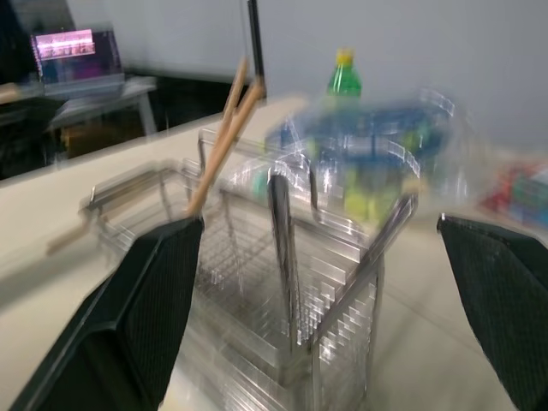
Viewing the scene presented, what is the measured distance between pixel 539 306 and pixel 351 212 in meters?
0.36

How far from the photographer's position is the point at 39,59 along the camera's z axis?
4.100ft

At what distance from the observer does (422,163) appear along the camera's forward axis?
1.371 ft

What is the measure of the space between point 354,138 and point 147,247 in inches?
15.69

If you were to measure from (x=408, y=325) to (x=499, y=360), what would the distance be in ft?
0.74

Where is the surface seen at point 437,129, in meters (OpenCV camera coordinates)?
(0.218, -0.098, 0.434)

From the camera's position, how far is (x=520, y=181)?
40.4 centimetres

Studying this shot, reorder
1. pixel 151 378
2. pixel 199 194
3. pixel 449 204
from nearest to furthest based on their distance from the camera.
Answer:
pixel 151 378 < pixel 199 194 < pixel 449 204

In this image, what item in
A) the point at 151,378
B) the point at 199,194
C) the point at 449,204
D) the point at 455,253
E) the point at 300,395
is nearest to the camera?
the point at 151,378

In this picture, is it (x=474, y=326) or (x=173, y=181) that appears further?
(x=173, y=181)

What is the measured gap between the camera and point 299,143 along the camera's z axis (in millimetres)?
477

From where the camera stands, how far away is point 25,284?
386 millimetres

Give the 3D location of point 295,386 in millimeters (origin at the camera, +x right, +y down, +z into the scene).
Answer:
(12, 86, 158)

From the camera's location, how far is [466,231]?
0.280ft

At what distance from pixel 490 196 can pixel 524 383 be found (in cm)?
37.7

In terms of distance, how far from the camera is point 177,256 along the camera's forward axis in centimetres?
8.1

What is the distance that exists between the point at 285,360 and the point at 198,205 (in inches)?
4.92

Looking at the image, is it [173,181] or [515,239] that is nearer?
[515,239]

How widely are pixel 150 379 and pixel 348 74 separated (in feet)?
1.82

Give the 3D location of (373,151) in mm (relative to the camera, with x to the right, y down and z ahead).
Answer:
(126, -66, 409)

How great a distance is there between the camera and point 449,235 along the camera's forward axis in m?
0.10

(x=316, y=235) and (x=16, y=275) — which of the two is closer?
(x=316, y=235)

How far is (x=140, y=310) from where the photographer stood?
0.202ft
